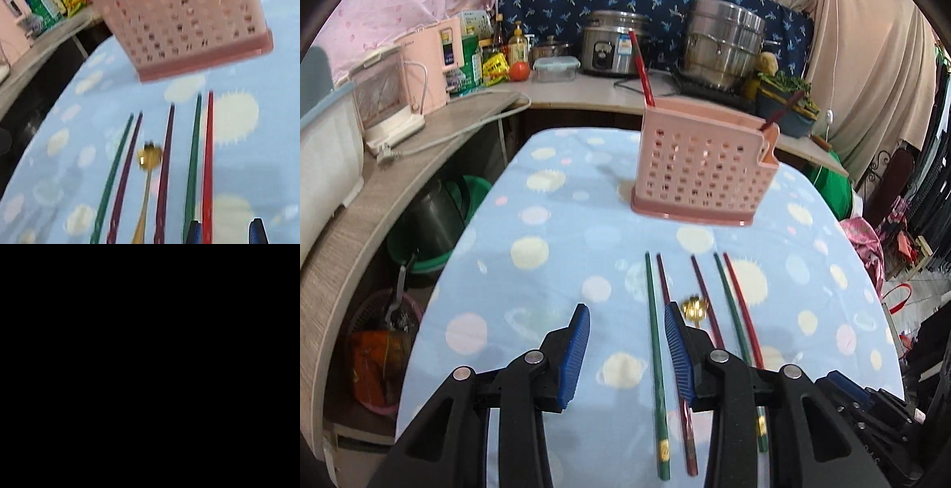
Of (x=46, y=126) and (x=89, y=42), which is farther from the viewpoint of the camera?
(x=89, y=42)

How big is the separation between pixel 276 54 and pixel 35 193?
1.121 feet

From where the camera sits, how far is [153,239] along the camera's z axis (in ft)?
0.650

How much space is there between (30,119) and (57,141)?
362mm

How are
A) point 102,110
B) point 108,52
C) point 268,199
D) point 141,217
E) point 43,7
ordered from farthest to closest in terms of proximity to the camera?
point 43,7 → point 108,52 → point 102,110 → point 141,217 → point 268,199

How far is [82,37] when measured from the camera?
0.829 m

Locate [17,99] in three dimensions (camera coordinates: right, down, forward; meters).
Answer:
(-0.366, -0.069, 0.687)

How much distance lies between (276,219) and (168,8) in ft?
0.793

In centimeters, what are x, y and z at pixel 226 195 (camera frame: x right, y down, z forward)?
(5.6, 5.4, 19.2)

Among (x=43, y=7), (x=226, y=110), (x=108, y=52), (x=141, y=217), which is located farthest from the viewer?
(x=43, y=7)

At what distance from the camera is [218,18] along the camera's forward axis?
282mm

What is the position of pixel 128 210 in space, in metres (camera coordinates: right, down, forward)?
(-0.021, 0.076, 0.234)

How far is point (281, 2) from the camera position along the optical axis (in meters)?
0.381

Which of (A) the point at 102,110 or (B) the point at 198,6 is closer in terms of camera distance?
(B) the point at 198,6

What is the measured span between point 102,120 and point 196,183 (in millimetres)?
191

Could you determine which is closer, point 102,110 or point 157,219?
point 157,219

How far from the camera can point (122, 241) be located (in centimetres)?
21.2

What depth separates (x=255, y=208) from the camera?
0.565 feet

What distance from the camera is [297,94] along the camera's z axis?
0.223m

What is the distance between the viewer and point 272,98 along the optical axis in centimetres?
23.6

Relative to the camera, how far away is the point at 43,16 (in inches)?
33.84

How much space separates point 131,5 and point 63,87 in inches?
23.89

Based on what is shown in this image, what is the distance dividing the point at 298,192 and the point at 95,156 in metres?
0.227
